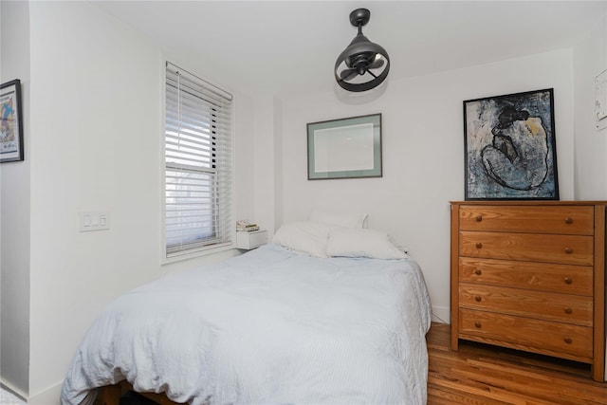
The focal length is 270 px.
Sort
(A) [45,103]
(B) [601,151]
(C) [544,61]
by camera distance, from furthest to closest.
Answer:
(C) [544,61], (B) [601,151], (A) [45,103]

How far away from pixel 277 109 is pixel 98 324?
102 inches

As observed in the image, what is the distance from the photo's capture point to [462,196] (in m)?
2.46

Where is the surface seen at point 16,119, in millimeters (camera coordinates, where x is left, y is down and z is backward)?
(1557, -453, -1458)

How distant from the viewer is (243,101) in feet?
10.0

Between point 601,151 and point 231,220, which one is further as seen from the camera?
point 231,220

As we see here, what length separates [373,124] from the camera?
2781 millimetres

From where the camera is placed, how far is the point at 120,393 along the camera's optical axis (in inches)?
57.9

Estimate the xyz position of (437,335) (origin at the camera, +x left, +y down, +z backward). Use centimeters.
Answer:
(-115, 114, -230)

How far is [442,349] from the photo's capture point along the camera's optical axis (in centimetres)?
206

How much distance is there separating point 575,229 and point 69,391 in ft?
9.99

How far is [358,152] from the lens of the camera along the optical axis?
2.85 m

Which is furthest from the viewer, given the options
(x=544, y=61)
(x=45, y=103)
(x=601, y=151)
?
(x=544, y=61)

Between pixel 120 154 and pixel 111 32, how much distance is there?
81 centimetres

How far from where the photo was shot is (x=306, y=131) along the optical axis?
3125mm

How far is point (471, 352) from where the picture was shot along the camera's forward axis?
202cm

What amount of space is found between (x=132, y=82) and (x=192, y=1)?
710mm

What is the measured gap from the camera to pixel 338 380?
854 millimetres

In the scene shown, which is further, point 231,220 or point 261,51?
point 231,220

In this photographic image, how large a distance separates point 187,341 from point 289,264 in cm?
104

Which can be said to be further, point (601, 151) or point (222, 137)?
point (222, 137)

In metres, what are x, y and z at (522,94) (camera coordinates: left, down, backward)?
(-1.85, -0.91, -2.27)

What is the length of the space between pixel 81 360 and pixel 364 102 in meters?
2.96
